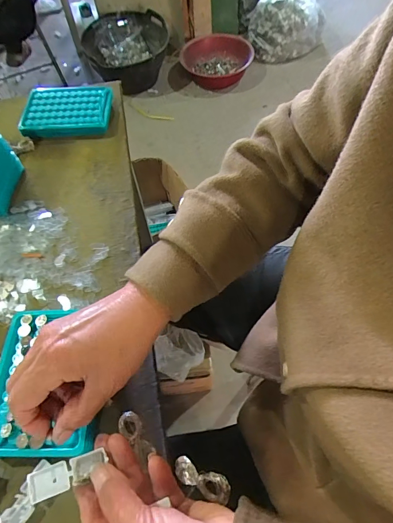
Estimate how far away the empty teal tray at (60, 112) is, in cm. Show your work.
Edges: (21, 113), (111, 111)
True span: about 14.0 cm
Span in the image = sqrt((111 - 21)^2 + (113 - 111)^2) = 90 px
Focal length: about 340 px
Distance = focal length * true span / span in the image = 340 * 14.0 / 90 = 52.9 cm
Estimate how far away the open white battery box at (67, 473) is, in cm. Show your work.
Edges: (27, 492), (108, 458)
True span: about 6.4 cm
Span in the image = sqrt((108 - 27)^2 + (492 - 458)^2) = 88 px
Distance = focal length * true span / span in the image = 340 * 6.4 / 88 = 24.7 cm
